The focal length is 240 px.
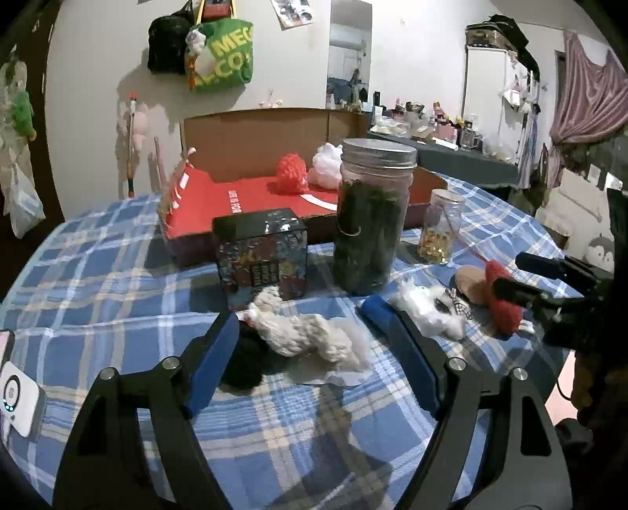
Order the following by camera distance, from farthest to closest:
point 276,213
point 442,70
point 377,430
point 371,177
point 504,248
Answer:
point 442,70, point 504,248, point 276,213, point 371,177, point 377,430

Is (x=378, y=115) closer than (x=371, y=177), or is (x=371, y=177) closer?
(x=371, y=177)

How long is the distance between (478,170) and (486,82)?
1072mm

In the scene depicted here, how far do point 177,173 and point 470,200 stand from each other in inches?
21.95

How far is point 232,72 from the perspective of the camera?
2.787 feet

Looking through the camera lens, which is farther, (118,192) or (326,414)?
(118,192)

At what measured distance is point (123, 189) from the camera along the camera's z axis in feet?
3.376

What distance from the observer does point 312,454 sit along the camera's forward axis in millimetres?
98

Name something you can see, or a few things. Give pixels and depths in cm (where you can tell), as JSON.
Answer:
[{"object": "cream woolly soft toy", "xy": [310, 334], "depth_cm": 13.5}, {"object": "blue plaid tablecloth", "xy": [118, 283], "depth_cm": 19.4}, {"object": "white plush", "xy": [428, 310], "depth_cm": 15.2}, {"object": "small clear jar", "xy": [442, 228]}, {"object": "dark printed box", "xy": [261, 255], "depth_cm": 16.7}]

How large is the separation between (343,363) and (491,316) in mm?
158

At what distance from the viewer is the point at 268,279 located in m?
0.181

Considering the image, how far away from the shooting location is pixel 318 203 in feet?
1.169

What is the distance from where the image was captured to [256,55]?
940mm

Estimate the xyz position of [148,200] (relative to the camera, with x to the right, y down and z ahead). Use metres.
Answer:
(-0.300, -0.091, 0.367)

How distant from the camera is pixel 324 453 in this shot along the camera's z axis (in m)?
0.099

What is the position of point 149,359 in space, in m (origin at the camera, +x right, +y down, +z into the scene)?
(-0.118, 0.080, 0.134)

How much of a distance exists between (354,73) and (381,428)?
5.248 ft

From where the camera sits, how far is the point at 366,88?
124.6 cm
